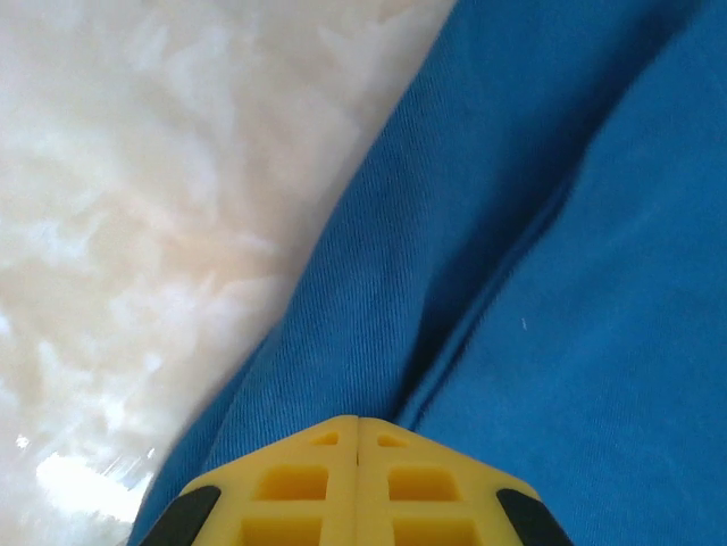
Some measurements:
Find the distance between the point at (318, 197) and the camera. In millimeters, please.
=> 164
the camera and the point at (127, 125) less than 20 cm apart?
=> Yep.
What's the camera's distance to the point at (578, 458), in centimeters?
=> 20.5
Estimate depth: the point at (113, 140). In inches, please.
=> 5.6
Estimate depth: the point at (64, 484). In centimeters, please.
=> 15.1
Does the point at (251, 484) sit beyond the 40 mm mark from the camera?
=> Yep.
